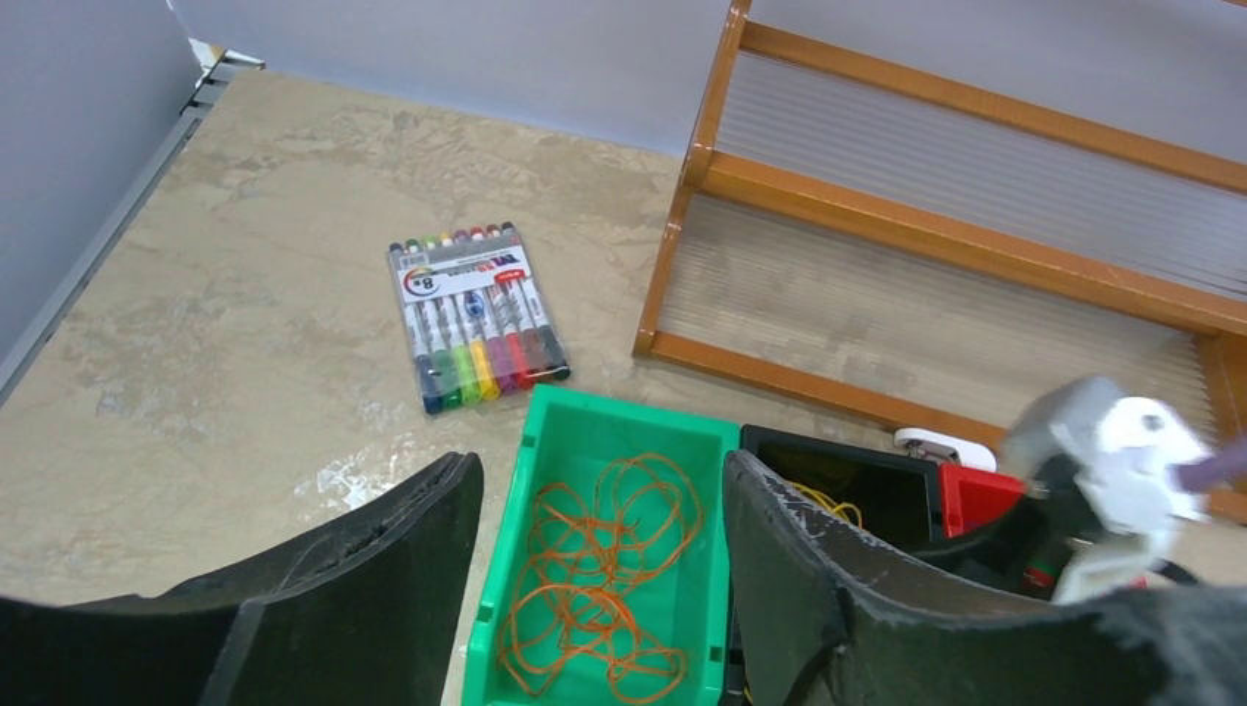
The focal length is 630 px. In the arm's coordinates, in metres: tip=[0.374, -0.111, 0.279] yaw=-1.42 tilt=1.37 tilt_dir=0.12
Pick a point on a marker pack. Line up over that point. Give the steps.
Marker pack: pixel (483, 339)
Spot straight below the gripper: (552, 627)
Error right in the image ≈ -0.060 m
Error up in the image ≈ 0.185 m
Image right, in the arm's axes = (cos(yaw), sin(yaw)) = (cos(-1.42), sin(-1.42)) = (0.150, -0.989)
Image up, in the arm's axes = (-sin(yaw), cos(yaw)) = (0.989, 0.150)
Move = error right * image right + error up * image up = -0.060 * (0.150, -0.989) + 0.185 * (0.989, 0.150) = (0.174, 0.087) m
New position = tip + move = (0.374, -0.111) + (0.174, 0.087) = (0.548, -0.024) m
Distance to move = sqrt(0.174^2 + 0.087^2) = 0.195 m
Already lined up (within 0.02 m)? 0.195 >= 0.02, so no
